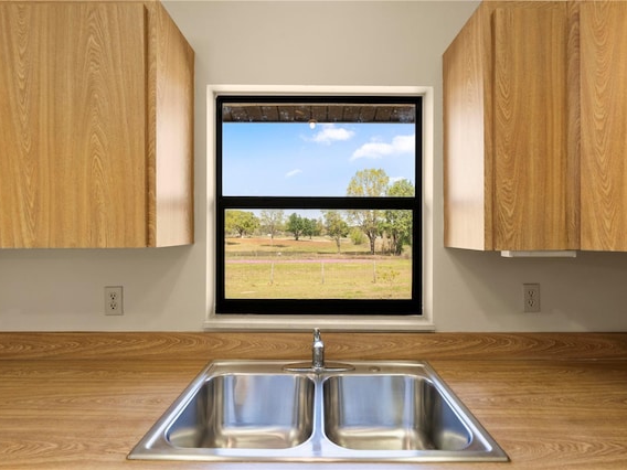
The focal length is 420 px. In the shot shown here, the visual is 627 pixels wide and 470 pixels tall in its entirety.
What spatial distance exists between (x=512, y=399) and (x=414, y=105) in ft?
4.05

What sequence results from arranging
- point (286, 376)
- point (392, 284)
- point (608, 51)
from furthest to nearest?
point (392, 284) > point (286, 376) > point (608, 51)

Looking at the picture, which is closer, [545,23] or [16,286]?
[545,23]

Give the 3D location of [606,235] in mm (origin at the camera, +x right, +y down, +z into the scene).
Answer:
(862, 2, 1231)

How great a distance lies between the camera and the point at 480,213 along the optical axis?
52.7 inches

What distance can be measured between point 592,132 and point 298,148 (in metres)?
1.12

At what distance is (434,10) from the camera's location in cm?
170

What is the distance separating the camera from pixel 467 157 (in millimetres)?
1447

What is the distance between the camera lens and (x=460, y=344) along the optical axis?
1686 mm

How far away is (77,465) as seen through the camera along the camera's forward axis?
37.0 inches

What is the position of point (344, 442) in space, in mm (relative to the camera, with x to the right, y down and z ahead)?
(110, 725, 1473)

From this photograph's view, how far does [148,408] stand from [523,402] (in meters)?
1.11

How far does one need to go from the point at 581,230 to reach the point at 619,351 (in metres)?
0.72

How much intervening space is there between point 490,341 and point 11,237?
1.74 m

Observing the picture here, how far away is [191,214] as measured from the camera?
1711 mm

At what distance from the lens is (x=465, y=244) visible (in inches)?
58.2

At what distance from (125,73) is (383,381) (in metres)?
1.35

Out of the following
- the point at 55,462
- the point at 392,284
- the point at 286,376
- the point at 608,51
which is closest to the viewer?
the point at 55,462

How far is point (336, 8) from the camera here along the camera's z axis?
1710 millimetres

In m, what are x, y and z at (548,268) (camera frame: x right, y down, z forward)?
(0.95, 0.14, 1.70)

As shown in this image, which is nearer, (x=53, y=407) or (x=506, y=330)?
(x=53, y=407)

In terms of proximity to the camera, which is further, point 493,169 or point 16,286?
point 16,286

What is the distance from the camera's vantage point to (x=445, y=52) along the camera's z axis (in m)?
1.68
